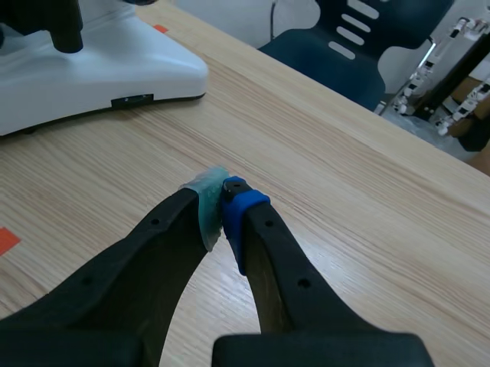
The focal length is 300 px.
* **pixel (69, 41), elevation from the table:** 9.2 centimeters.
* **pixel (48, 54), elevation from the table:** 6.7 centimeters.
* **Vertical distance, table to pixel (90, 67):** 5.6 centimeters.
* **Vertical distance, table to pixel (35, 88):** 5.2 centimeters.
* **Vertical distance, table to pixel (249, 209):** 16.2 centimeters.
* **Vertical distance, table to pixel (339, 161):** 0.0 centimeters.
